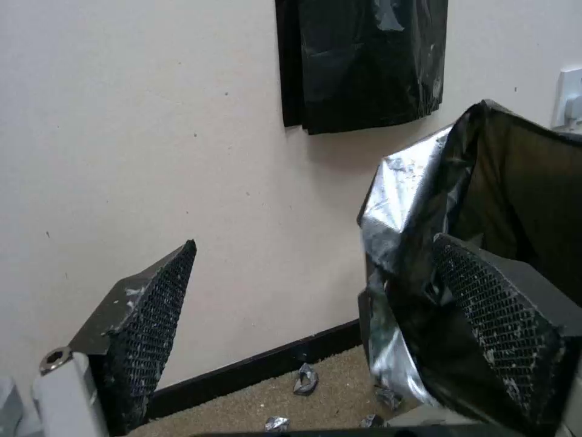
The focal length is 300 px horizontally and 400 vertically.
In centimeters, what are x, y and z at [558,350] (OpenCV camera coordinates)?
(6.5, 2.4, 7.2)

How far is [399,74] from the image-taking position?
46.3 cm

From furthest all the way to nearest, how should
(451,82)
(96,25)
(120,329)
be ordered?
(451,82) → (96,25) → (120,329)

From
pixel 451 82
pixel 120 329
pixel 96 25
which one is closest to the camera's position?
pixel 120 329

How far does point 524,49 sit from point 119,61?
72.7 cm

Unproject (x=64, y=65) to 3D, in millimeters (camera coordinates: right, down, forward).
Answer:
(-332, -170, 428)

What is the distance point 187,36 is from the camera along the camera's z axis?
45.5 cm

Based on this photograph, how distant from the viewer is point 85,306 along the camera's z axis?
53.2cm

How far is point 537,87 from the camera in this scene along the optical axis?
60.0 centimetres

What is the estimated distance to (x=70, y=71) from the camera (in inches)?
17.00

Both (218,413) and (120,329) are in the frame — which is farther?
(218,413)

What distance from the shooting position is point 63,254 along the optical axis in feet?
1.633

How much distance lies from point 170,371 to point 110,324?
601 millimetres

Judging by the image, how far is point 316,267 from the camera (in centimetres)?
62.7

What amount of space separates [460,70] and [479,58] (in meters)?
0.039

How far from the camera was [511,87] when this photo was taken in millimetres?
591

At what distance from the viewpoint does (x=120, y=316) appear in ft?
0.271

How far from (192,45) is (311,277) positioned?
1.296 ft

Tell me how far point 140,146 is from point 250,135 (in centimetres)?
17.9

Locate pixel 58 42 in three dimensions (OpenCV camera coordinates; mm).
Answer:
(-334, -191, 419)

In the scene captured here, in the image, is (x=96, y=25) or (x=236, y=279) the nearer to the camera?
(x=96, y=25)

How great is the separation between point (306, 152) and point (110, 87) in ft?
1.072
